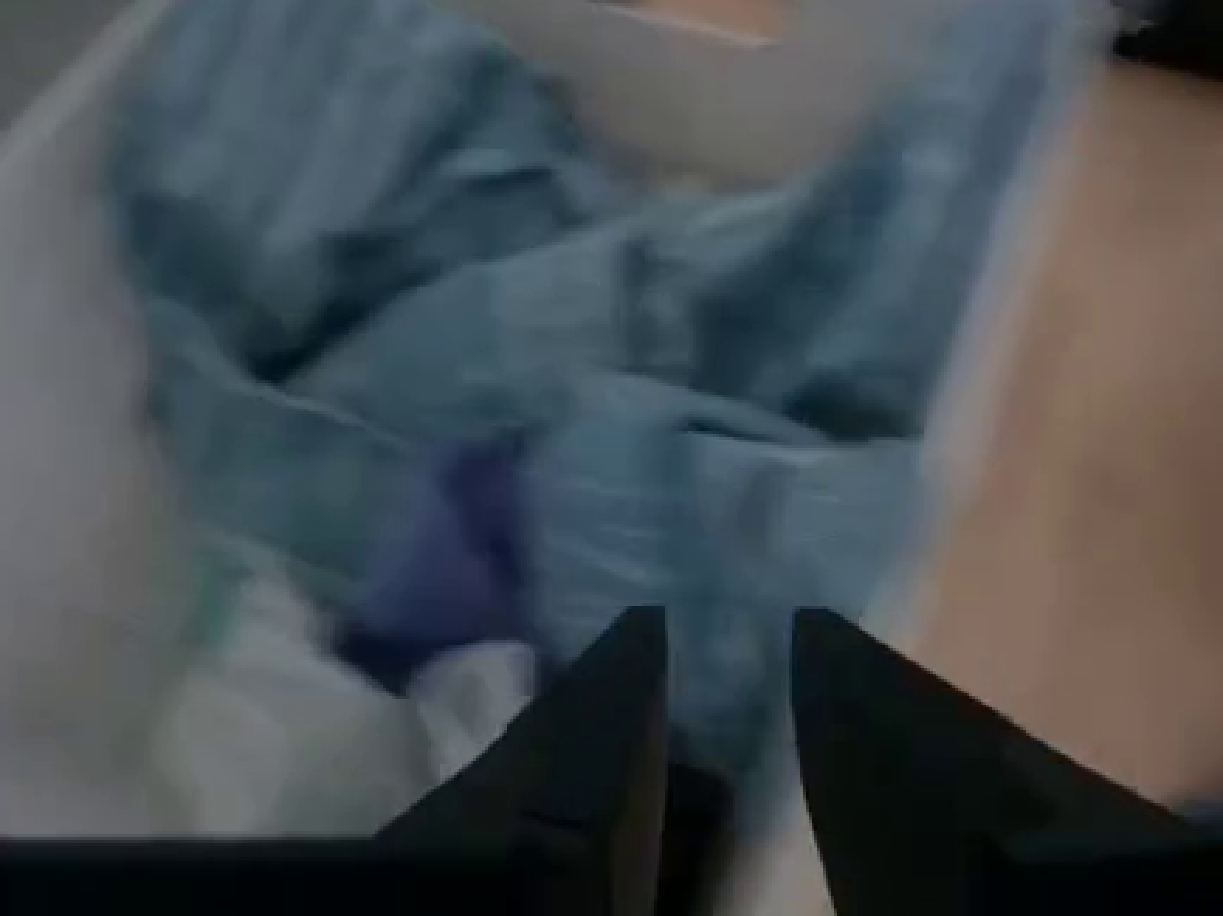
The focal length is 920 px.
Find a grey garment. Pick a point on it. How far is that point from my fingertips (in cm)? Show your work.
Where the fingertips would meet: pixel (734, 651), depth ≈ 11.0 cm
Grey garment: pixel (426, 286), depth ≈ 31.7 cm
Forward = object depth − fingertip depth = 31.7 − 11.0 = 20.7 cm
Right of the fingertips ≈ -8.8 cm
Down from the fingertips ≈ -9.1 cm
Distance = √(forward² + right² + down²) = √(20.7² + (-8.8)² + (-9.1)²) = 24.3 cm
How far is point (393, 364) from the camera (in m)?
0.31
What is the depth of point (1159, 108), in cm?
56.0
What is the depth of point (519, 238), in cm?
33.6
